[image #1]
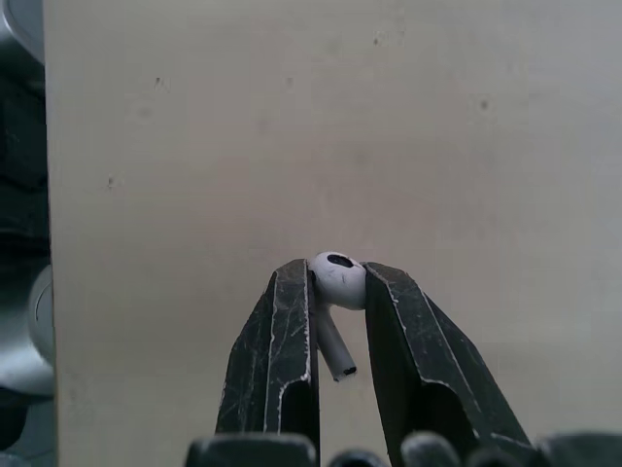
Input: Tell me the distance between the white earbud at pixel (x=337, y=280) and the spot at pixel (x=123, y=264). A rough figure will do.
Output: Approx. 0.07 m.
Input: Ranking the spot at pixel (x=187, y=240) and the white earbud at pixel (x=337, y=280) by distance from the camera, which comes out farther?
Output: The spot at pixel (x=187, y=240).
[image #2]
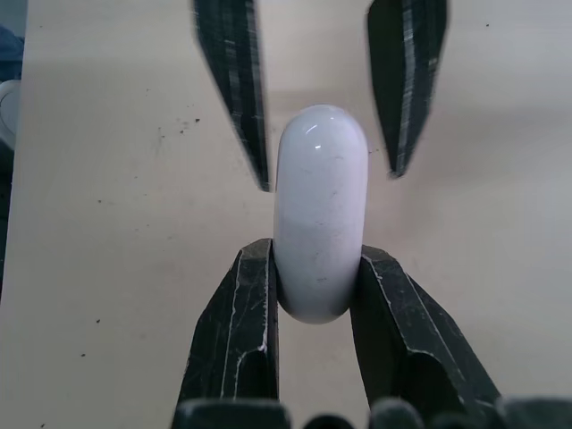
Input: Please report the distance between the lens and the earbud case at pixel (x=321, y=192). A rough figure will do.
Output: Approx. 0.07 m.
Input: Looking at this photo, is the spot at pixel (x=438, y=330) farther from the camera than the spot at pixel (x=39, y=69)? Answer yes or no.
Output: No.
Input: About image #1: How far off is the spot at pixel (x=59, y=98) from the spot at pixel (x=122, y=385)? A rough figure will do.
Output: Approx. 0.10 m.
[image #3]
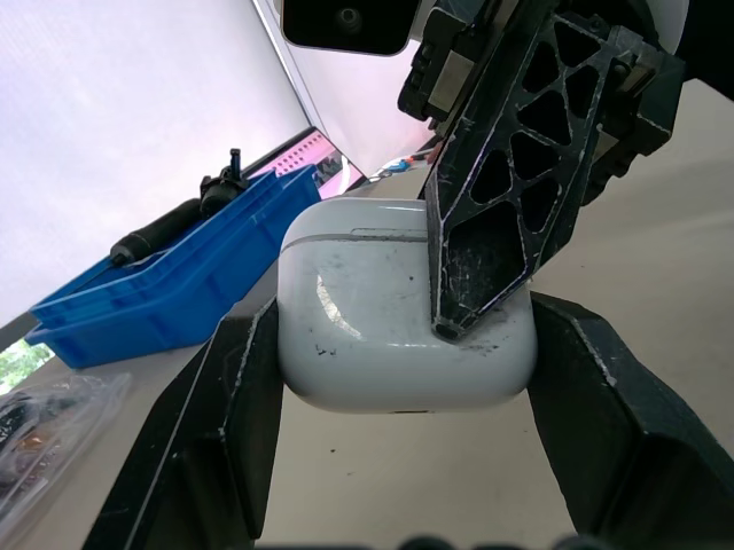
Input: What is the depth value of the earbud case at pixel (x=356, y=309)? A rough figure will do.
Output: Approx. 0.08 m.
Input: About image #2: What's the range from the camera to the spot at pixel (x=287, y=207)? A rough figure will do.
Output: Approx. 0.08 m.
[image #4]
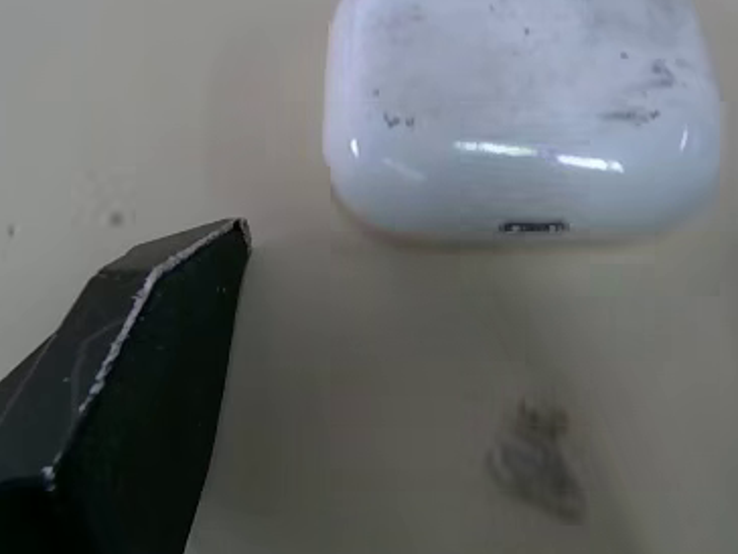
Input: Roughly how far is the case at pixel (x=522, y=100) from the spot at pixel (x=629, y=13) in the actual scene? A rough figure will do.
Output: Approx. 0.02 m.
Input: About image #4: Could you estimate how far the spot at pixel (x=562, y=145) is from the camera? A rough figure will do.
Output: Approx. 0.09 m.
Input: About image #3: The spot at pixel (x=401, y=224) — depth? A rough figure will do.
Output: Approx. 0.09 m.
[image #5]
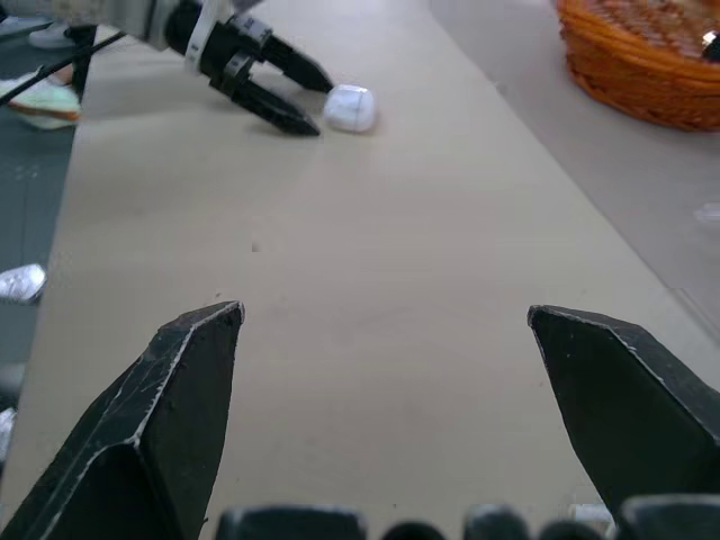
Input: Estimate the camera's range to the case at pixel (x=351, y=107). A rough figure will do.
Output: Approx. 0.37 m.
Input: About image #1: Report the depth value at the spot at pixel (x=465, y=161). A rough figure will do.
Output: Approx. 0.12 m.
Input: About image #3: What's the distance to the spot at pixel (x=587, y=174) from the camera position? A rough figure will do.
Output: Approx. 0.08 m.
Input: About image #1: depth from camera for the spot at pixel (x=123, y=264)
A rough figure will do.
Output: Approx. 0.12 m.
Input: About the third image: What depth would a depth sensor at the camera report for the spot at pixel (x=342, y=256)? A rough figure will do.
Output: Approx. 0.09 m.
